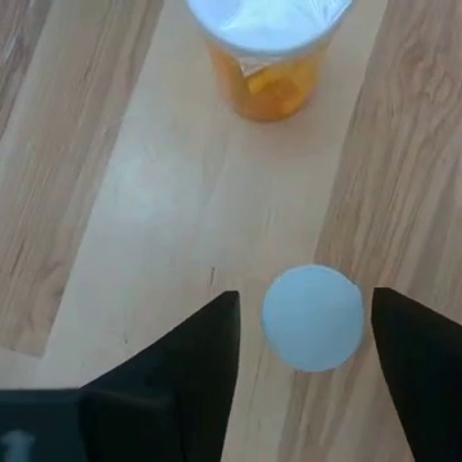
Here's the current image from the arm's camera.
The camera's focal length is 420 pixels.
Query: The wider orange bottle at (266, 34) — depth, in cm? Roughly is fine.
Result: 10
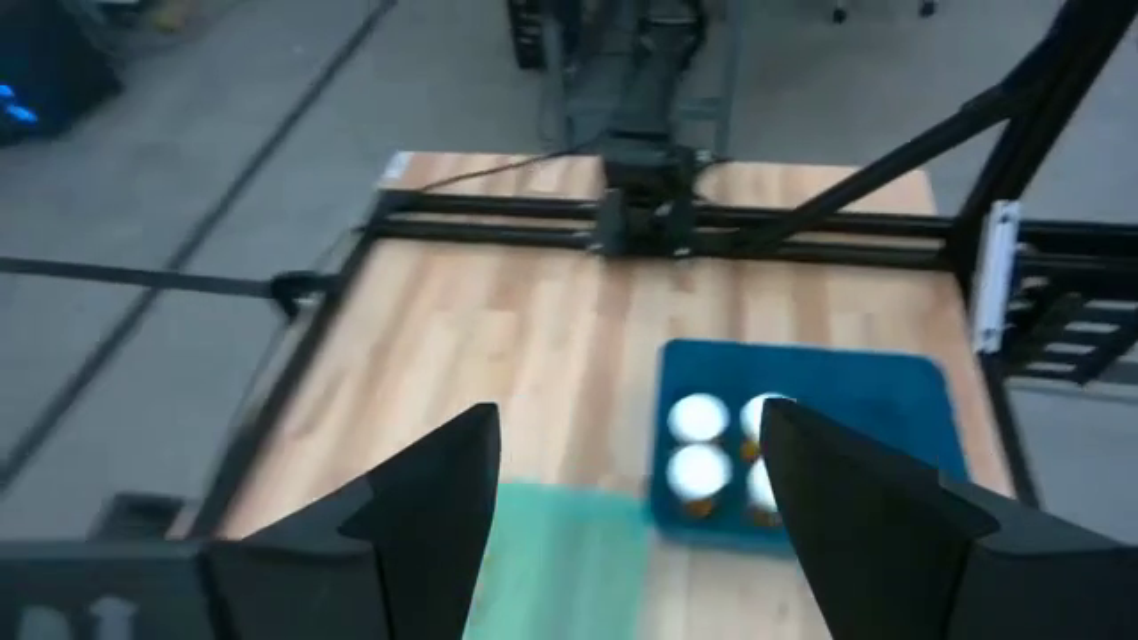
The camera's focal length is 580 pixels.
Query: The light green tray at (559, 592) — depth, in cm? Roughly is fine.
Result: 49
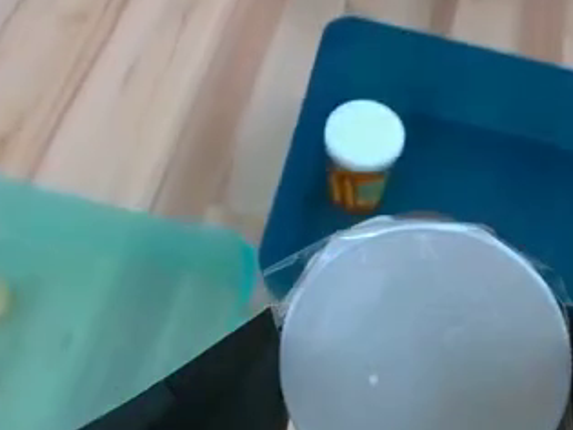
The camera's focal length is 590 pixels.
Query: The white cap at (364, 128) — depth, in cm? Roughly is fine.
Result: 34
